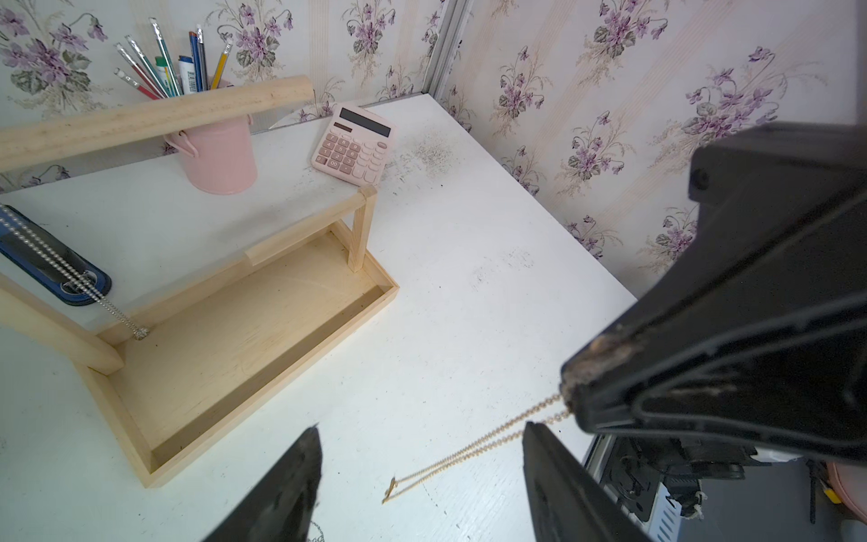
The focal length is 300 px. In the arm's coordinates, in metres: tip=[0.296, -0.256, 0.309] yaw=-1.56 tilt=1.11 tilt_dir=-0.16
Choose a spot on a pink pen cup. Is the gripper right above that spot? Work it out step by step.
Pink pen cup: pixel (215, 147)
Where the gripper would land: (338, 477)
Gap right in the picture ≈ -0.216 m
Gap up in the picture ≈ 0.325 m
Picture right, in the arm's axes = (cos(yaw), sin(yaw)) = (cos(-1.56), sin(-1.56)) = (0.011, -1.000)
Picture up, in the arm's axes = (-sin(yaw), cos(yaw)) = (1.000, 0.011)
Move = gap right × picture right + gap up × picture up = -0.216 × (0.011, -1.000) + 0.325 × (1.000, 0.011) = (0.323, 0.220) m
Goal = tip + move = (0.296, -0.256) + (0.323, 0.220) = (0.619, -0.036) m
Length of the move = √(0.323² + 0.220²) = 0.391 m
Lined up (within 0.02 m)? 0.391 ≥ 0.02, so no
